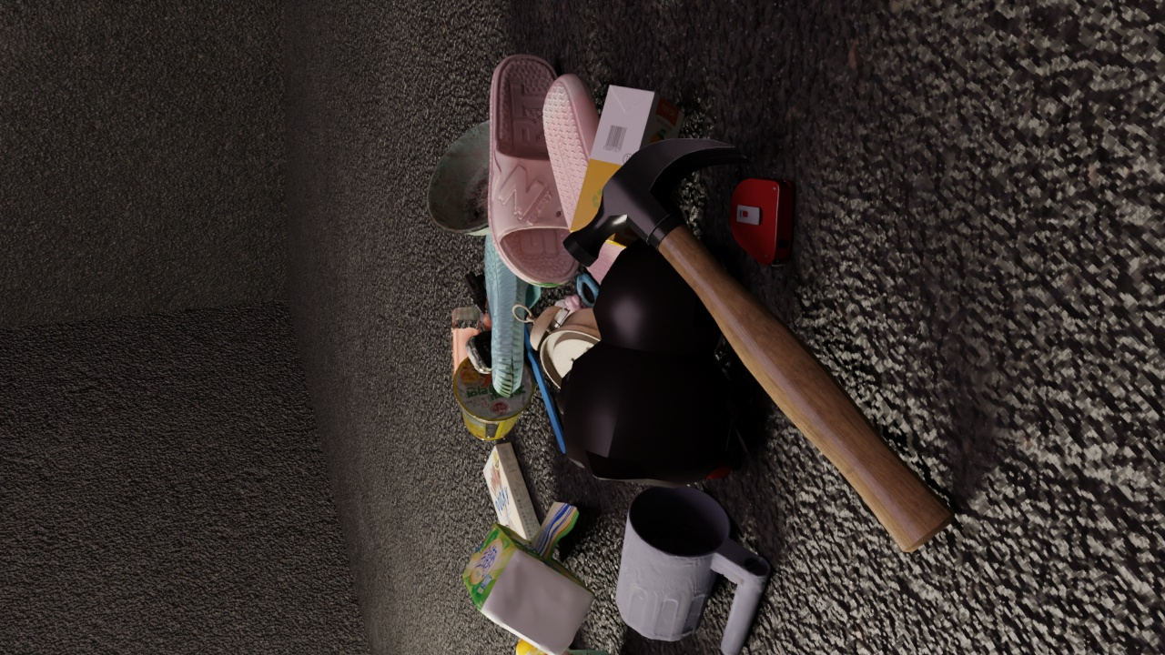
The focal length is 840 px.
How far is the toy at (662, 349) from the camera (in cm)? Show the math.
Opposite edges: (642, 242), (642, 481)
True size across the line of sight ~ 18.1 cm
Size in the image = 481 - 242 = 239 px
Distance from the camera = focal length * true size / size in the image = 840 * 18.1 / 239 = 63.6 cm
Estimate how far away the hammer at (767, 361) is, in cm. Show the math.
Opposite edges: (601, 205), (952, 517)
True size across the line of sight ~ 30.0 cm
Size in the image = sqrt((952 - 601)**2 + (517 - 205)**2) = 470 px
Distance from the camera = focal length * true size / size in the image = 840 * 30.0 / 470 = 53.6 cm
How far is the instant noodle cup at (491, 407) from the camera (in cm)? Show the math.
Opposite edges: (469, 359), (470, 432)
True size across the line of sight ~ 9.3 cm
Size in the image = sqrt((470 - 469)**2 + (432 - 359)**2) = 73 px
Distance from the camera = focal length * true size / size in the image = 840 * 9.3 / 73 = 107.0 cm
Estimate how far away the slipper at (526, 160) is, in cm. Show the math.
Opposite edges: (514, 54), (539, 286)
True size across the line of sight ~ 23.3 cm
Size in the image = sqrt((539 - 514)**2 + (286 - 54)**2) = 233 px
Distance from the camera = focal length * true size / size in the image = 840 * 23.3 / 233 = 84.0 cm
